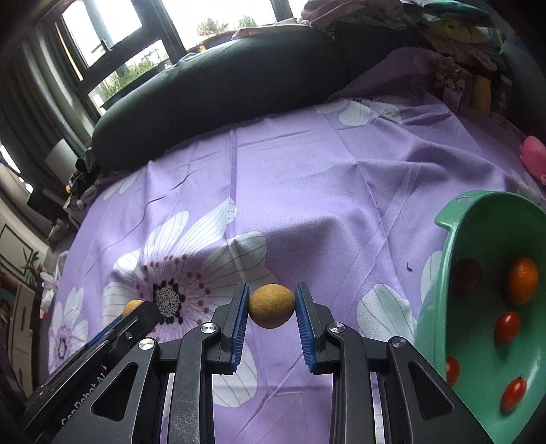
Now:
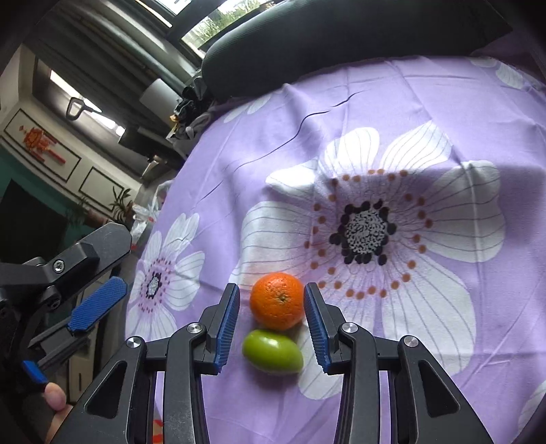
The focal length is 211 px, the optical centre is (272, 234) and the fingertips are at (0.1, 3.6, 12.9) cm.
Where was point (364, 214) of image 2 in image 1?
[164, 289]
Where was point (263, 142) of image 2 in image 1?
[123, 225]
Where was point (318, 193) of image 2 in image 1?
[137, 277]
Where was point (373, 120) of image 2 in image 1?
[191, 202]
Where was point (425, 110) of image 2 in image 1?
[230, 186]
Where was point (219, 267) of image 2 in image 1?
[95, 331]
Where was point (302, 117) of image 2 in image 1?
[146, 204]
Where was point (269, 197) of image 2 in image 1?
[114, 279]
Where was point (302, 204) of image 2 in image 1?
[131, 284]
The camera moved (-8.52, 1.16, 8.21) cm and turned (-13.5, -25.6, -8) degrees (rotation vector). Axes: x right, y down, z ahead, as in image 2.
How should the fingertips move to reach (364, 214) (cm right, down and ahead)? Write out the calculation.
Match in image 1: (164, 289)
Lens distortion: too large to triangulate
Estimated depth ≈ 14.2 cm
Right of the camera ≈ 6.7 cm
Down from the camera ≈ -1.4 cm
From the fingertips = (right, down, depth) - fingertips = (6.7, -1.4, 14.2) - (0.1, 3.6, 12.9) = (6.6, -5.0, 1.3) cm
Would closing now pinch that exact spot? no
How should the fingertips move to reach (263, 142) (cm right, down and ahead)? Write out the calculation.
Match in image 1: (123, 225)
Lens distortion: too large to triangulate
Estimated depth ≈ 29.0 cm
Right of the camera ≈ -1.2 cm
Down from the camera ≈ -13.6 cm
From the fingertips = (right, down, depth) - fingertips = (-1.2, -13.6, 29.0) - (0.1, 3.6, 12.9) = (-1.3, -17.2, 16.1) cm
Would closing now pinch that exact spot? no
